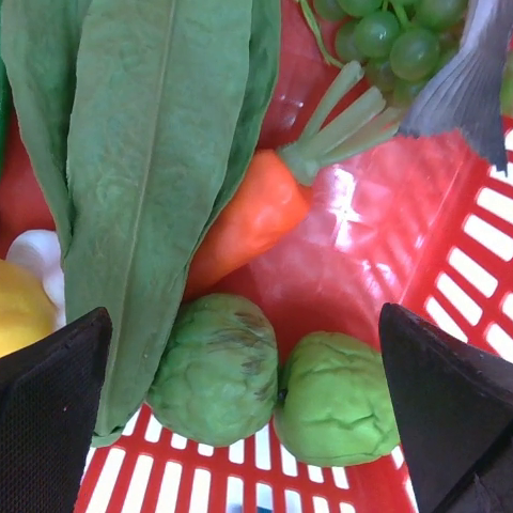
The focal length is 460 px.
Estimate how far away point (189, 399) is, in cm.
20.0
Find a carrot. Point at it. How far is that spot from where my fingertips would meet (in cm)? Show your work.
Where the fingertips would meet: at (247, 316), depth ≈ 14.9 cm
Carrot: at (267, 208), depth ≈ 20.4 cm
Ahead = object depth - fingertip depth = 20.4 - 14.9 = 5.5 cm
Right of the fingertips ≈ 0.9 cm
Down from the fingertips ≈ -4.0 cm
Total distance = √(ahead² + right² + down²) = √(5.5² + 0.9² + (-4.0)²) = 6.9 cm
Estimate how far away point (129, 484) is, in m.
0.21
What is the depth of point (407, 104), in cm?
19.5
